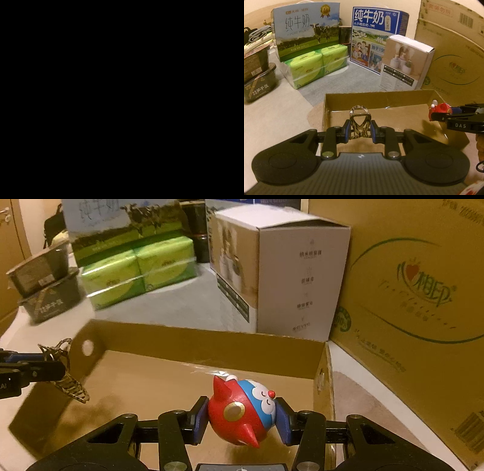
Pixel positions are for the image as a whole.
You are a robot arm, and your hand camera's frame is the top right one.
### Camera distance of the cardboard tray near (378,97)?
287 millimeters.

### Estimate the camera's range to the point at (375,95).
280 millimeters.

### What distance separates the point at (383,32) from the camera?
361 millimeters.

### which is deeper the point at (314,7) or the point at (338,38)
The point at (338,38).

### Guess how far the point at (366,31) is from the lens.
403 millimeters.

